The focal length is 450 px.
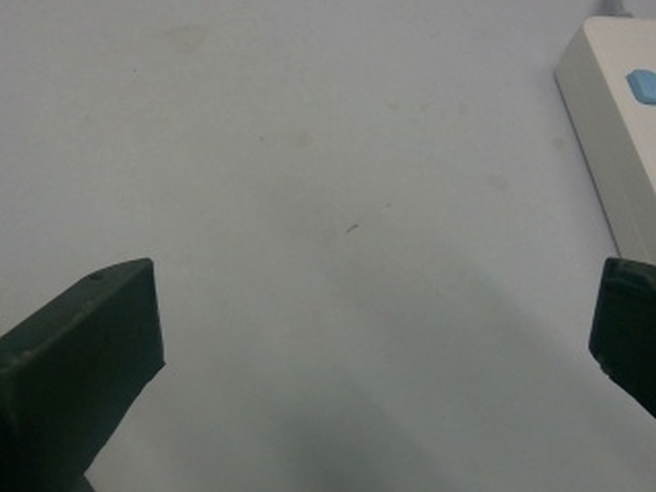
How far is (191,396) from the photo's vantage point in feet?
0.47

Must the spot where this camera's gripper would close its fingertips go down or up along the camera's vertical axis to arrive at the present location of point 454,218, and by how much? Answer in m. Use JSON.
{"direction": "up", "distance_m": 0.020}

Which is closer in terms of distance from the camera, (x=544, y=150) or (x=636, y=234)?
(x=636, y=234)

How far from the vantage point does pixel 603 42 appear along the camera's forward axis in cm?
20.2

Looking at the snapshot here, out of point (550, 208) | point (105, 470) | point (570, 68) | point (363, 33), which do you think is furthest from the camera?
point (363, 33)

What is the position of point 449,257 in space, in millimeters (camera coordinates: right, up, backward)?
(48, -4, -175)

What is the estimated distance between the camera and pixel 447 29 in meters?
0.24

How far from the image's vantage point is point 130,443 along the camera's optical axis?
13.5 cm

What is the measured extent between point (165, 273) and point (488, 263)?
0.12 meters

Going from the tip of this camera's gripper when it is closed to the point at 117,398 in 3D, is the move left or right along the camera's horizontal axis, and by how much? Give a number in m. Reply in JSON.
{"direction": "left", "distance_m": 0.046}

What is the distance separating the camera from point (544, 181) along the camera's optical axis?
0.20 metres

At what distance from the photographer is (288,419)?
0.14m

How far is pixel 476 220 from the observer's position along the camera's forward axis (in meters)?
0.18

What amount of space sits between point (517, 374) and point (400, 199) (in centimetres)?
8.0

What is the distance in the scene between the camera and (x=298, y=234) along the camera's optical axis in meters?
0.17

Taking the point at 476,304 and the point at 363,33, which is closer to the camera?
the point at 476,304

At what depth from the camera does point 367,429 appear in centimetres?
14.2

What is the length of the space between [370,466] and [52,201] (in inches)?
6.00

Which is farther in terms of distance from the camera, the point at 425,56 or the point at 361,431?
the point at 425,56

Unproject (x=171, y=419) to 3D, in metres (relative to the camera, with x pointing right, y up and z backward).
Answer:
(-0.049, -0.054, -0.139)

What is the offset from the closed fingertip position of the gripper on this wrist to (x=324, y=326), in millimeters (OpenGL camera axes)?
(-12, -20, -46)

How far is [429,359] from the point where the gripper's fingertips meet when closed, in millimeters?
58

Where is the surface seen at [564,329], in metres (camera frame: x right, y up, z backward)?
(0.088, -0.031, -0.164)

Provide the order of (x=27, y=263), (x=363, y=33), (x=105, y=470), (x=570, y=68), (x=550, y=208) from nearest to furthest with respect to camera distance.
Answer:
(x=105, y=470), (x=27, y=263), (x=550, y=208), (x=570, y=68), (x=363, y=33)

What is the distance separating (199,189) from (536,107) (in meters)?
0.17

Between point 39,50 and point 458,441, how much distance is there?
0.25 m

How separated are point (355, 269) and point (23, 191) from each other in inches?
5.26
